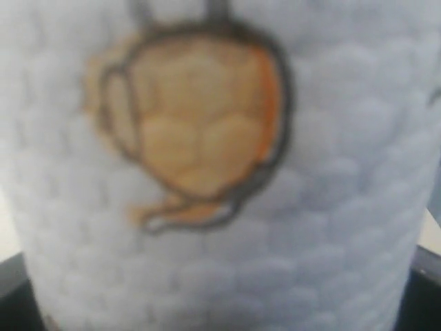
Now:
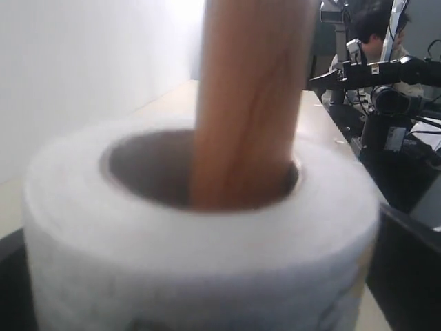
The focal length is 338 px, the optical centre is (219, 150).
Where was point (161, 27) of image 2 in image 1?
out of view
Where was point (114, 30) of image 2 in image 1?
out of view
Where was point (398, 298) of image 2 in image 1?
on the gripper
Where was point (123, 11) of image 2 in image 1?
out of view
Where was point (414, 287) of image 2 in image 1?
on the gripper
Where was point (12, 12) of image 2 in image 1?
out of view
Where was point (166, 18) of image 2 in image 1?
out of view
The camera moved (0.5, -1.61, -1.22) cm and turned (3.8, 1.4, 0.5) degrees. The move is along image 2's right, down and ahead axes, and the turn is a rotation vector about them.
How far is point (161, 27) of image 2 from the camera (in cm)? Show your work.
Match in image 1: out of view, so can't triangulate
Depth by eye ≈ 120.2 cm
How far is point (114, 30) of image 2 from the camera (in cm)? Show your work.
Match in image 1: out of view, so can't triangulate
Depth by eye ≈ 88.9 cm
